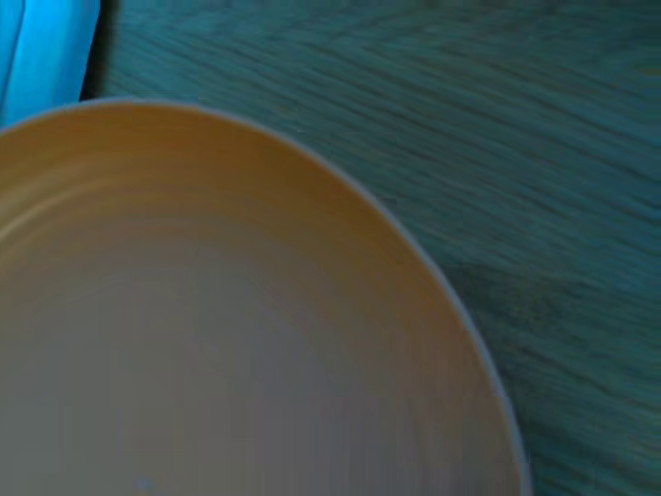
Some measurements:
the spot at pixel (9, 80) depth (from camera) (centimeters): 20.7
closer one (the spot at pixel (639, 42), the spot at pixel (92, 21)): spot at pixel (639, 42)
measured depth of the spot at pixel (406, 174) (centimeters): 16.6
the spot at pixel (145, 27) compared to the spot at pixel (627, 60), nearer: spot at pixel (627, 60)
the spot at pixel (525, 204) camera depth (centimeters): 15.5
